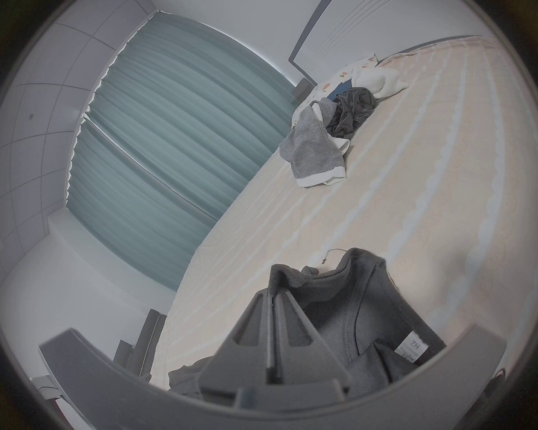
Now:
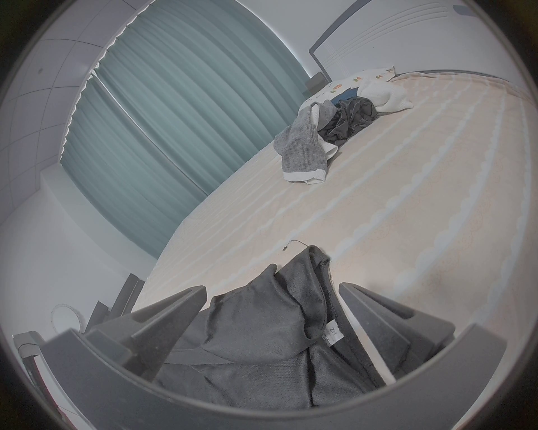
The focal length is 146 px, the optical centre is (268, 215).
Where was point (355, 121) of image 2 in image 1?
[357, 112]
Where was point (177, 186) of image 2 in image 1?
[186, 216]
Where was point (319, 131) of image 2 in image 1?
[326, 128]
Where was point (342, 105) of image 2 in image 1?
[341, 99]
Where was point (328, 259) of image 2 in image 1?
[383, 261]
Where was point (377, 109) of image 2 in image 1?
[375, 96]
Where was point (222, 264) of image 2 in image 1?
[249, 291]
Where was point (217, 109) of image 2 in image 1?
[212, 134]
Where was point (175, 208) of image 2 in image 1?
[186, 238]
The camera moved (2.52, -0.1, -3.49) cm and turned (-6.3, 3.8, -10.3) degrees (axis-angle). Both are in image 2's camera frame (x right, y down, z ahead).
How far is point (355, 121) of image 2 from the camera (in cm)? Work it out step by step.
Match in image 1: (357, 112)
Lens distortion: too large to triangulate
Estimated depth ≈ 31.9 cm
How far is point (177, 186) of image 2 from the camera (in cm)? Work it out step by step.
Match in image 1: (186, 216)
Lens distortion: too large to triangulate
Estimated depth ≈ 154.6 cm
